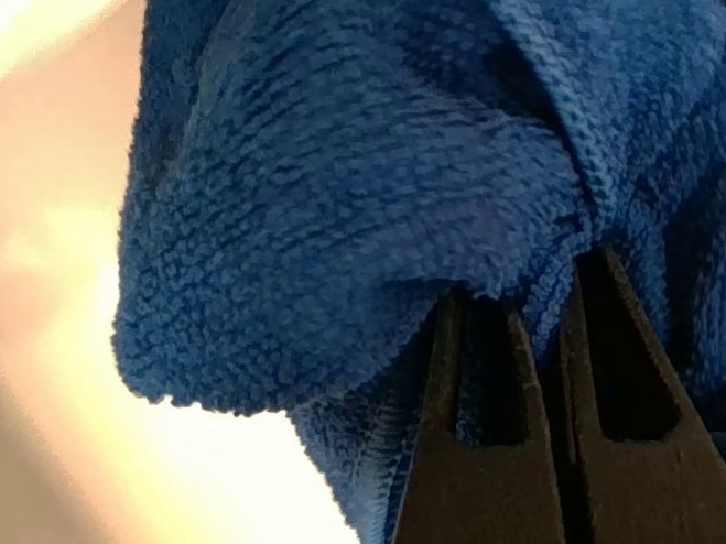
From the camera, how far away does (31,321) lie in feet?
0.601

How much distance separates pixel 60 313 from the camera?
18.3 centimetres

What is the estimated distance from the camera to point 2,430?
0.641ft

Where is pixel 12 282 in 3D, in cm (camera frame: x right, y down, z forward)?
(-8.1, 0.2, 18.0)

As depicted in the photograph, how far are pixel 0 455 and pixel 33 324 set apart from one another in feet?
0.126

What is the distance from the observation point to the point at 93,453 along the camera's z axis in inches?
7.52

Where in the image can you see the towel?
(427, 126)

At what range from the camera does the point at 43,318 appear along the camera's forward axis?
18.3cm

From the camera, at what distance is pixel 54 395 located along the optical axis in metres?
0.188

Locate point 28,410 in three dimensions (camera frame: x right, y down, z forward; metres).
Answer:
(-0.082, 0.034, 0.192)

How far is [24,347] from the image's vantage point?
7.31 inches

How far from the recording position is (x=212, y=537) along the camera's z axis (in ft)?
0.629
